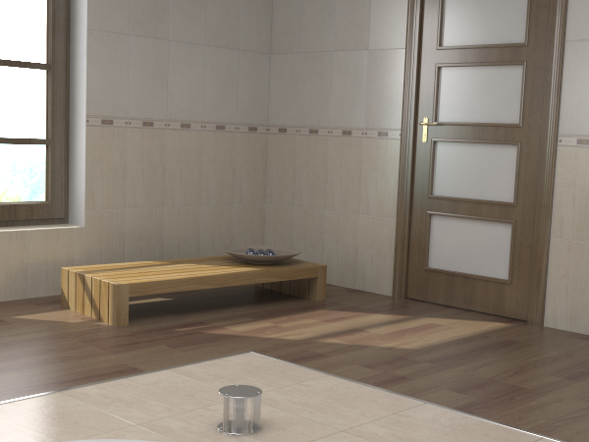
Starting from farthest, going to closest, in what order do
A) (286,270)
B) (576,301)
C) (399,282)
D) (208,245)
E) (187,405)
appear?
(208,245) > (399,282) > (286,270) > (576,301) > (187,405)

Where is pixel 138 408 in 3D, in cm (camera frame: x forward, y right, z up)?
(316, -56, -68)

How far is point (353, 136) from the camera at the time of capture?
5.76 meters

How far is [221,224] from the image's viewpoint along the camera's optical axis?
240 inches

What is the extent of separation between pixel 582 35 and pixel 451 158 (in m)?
1.06

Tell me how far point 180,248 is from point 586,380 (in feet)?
9.74

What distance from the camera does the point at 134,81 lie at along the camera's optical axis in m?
5.47

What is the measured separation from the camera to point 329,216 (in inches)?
234

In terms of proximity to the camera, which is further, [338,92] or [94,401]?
[338,92]

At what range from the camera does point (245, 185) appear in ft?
20.4

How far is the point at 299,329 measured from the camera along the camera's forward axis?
4539mm

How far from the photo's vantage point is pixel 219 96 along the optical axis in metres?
5.97

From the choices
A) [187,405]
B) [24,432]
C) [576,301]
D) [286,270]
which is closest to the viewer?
[24,432]

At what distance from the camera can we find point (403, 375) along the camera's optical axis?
3723 mm

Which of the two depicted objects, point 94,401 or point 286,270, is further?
point 286,270

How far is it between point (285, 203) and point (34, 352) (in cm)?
268

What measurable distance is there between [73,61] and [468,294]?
2767mm

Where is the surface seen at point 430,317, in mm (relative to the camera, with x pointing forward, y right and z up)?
(4968, 780, -555)

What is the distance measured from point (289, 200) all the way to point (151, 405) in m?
3.15

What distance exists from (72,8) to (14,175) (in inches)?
41.9

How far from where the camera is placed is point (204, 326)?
178 inches

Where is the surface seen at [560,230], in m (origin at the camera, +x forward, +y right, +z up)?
(4.76, 1.46, -0.05)

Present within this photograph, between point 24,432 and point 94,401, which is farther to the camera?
point 94,401
